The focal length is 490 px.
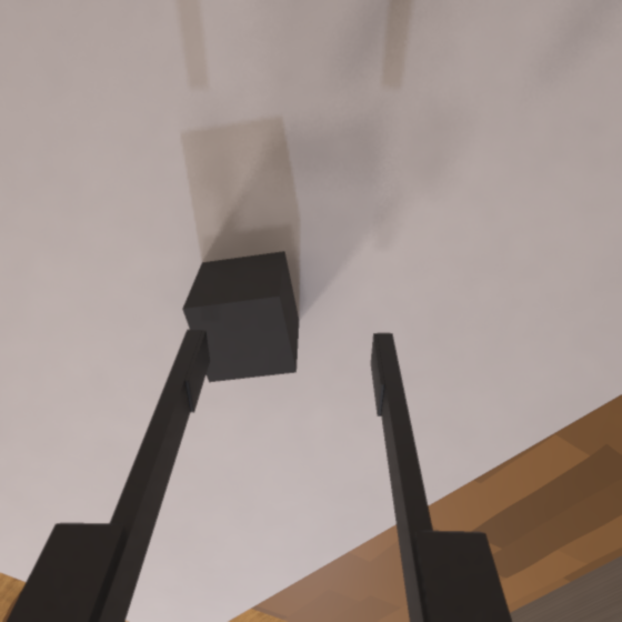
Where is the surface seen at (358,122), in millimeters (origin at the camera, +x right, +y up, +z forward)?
(19, 75, 193)

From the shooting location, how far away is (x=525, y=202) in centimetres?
21.0

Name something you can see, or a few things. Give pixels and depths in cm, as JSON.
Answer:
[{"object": "block", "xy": [246, 315], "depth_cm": 19.7}]

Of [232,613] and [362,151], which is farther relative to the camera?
[232,613]

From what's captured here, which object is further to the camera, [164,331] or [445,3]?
[164,331]

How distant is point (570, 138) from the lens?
0.20 meters

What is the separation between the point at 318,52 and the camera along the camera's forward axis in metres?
0.18

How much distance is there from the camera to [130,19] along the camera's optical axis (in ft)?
0.57

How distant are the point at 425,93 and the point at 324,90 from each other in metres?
0.04

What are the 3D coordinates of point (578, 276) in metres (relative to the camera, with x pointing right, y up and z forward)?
(0.126, 0.016, 0.230)

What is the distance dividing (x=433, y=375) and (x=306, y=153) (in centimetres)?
13.8

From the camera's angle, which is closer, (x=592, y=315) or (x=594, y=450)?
(x=592, y=315)

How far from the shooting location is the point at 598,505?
327mm

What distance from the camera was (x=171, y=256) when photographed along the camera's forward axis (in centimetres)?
22.7

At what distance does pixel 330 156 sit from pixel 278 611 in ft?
1.25

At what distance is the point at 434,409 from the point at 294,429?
0.08m

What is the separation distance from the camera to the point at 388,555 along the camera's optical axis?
0.36 m

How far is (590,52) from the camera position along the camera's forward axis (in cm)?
17.9
